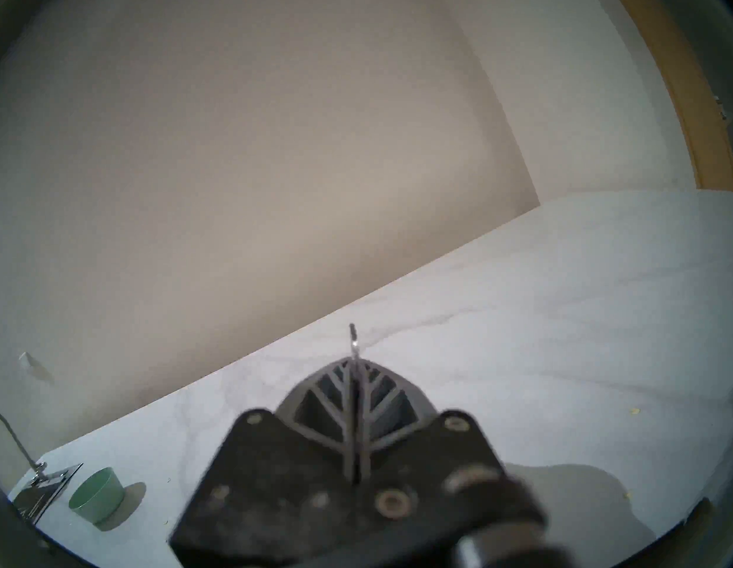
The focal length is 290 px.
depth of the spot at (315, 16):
30.1 in
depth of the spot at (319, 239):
36.3 in
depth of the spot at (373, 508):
1.8 in
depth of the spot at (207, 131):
31.7 in
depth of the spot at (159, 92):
29.6 in
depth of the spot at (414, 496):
1.9 in
